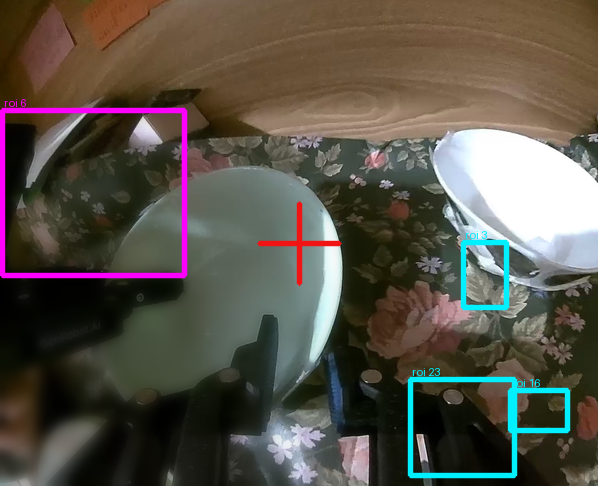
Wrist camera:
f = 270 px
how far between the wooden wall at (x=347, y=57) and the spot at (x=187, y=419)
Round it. 24 centimetres
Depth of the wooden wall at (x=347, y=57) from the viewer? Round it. 17 centimetres
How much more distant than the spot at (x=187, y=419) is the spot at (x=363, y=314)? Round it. 9 centimetres
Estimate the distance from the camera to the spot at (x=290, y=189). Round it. 14 centimetres
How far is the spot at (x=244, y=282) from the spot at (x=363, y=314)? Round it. 8 centimetres
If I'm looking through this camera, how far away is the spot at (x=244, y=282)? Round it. 17 centimetres
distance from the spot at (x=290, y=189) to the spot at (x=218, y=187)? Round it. 5 centimetres
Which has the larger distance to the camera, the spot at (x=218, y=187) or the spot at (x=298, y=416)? the spot at (x=218, y=187)
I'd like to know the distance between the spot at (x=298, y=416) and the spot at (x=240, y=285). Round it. 9 centimetres
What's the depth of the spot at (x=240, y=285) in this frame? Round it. 17 centimetres
